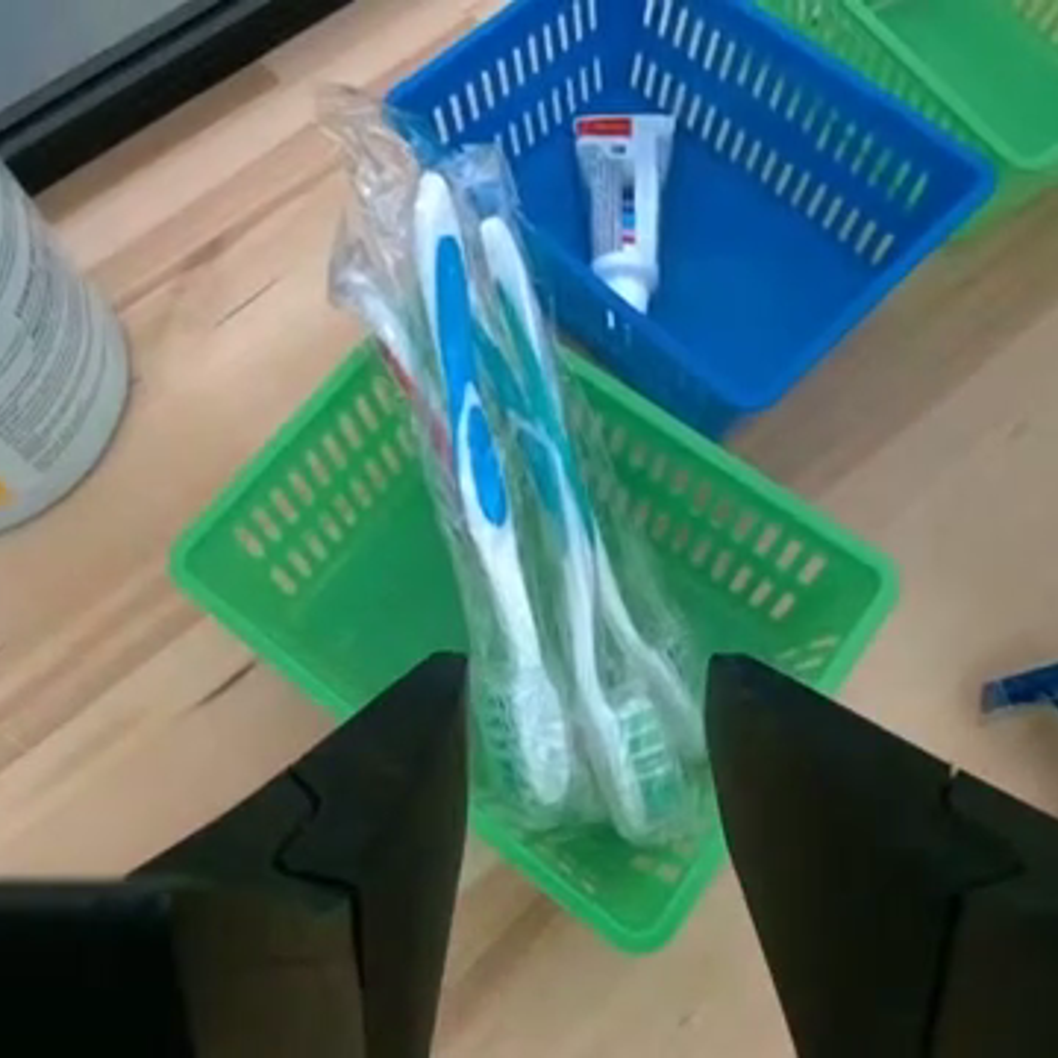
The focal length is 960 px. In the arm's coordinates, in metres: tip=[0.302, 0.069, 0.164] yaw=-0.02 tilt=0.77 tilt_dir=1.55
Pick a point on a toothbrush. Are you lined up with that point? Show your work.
Toothbrush: at (530, 718)
Where the gripper would land if lowered vertically: (549, 839)
Offset right in the picture ≈ -0.005 m
Offset up in the picture ≈ 0.028 m
Picture right, in the arm's axes = (cos(yaw), sin(yaw)) = (cos(-0.02), sin(-0.02)) = (1.000, -0.020)
Picture up, in the arm's axes = (-sin(yaw), cos(yaw)) = (0.020, 1.000)
Move = offset right × picture right + offset up × picture up = -0.005 × (1.000, -0.020) + 0.028 × (0.020, 1.000) = (-0.004, 0.028) m
Goal = tip + move = (0.302, 0.069) + (-0.004, 0.028) = (0.298, 0.097) m
Distance to move = √((-0.004)² + 0.028²) = 0.028 m
Lined up (within 0.02 m)? 0.028 ≥ 0.02, so no
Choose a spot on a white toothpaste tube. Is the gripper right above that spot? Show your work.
White toothpaste tube: at (627, 142)
Where the gripper would land if lowered vertically: (549, 839)
Offset right in the picture ≈ 0.032 m
Offset up in the picture ≈ 0.241 m
Picture right, in the arm's axes = (cos(yaw), sin(yaw)) = (cos(-0.02), sin(-0.02)) = (1.000, -0.020)
Picture up, in the arm's axes = (-sin(yaw), cos(yaw)) = (0.020, 1.000)
Move = offset right × picture right + offset up × picture up = 0.032 × (1.000, -0.020) + 0.241 × (0.020, 1.000) = (0.037, 0.240) m
Goal = tip + move = (0.302, 0.069) + (0.037, 0.240) = (0.339, 0.309) m
Distance to move = √(0.037² + 0.240²) = 0.243 m
Lined up (within 0.02 m)? 0.243 ≥ 0.02, so no
